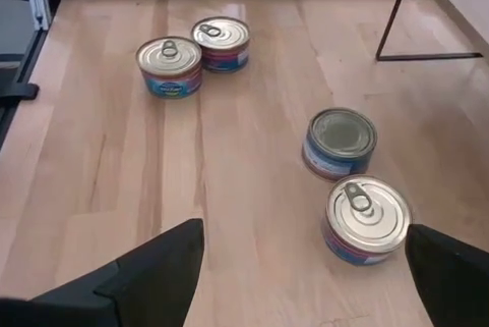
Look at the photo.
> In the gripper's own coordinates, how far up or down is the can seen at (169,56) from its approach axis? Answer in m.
Move the gripper 0.054 metres up.
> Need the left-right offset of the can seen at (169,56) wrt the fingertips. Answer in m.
0.157 metres left.
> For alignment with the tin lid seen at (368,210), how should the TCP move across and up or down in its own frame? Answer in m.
You'd move 0.078 metres right and 0.087 metres down.
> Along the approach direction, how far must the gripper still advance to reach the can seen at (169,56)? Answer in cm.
About 37.2 centimetres, forward only.
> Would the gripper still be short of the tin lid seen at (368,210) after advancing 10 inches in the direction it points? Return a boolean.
false
